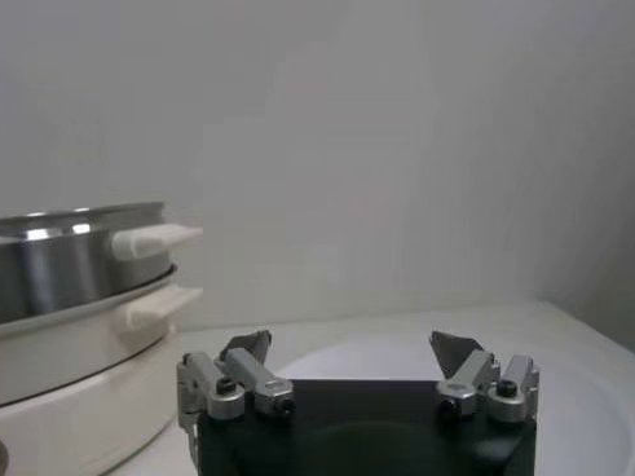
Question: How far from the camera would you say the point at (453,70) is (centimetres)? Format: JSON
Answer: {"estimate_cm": 63.4}

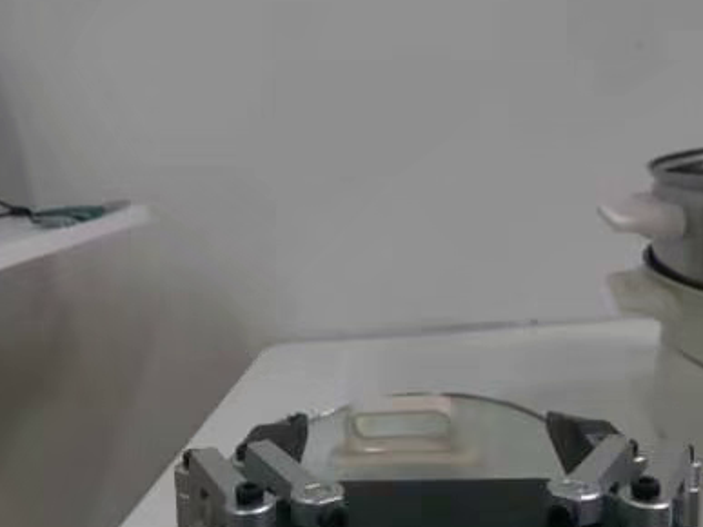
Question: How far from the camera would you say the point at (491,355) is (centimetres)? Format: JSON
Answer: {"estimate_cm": 68.2}

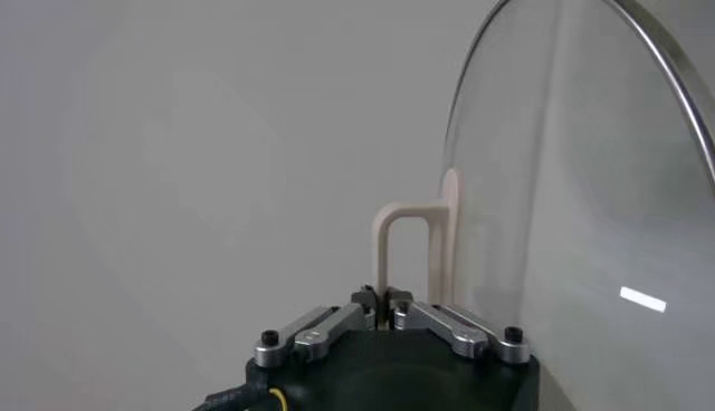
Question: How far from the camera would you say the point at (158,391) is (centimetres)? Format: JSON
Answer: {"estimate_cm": 65.6}

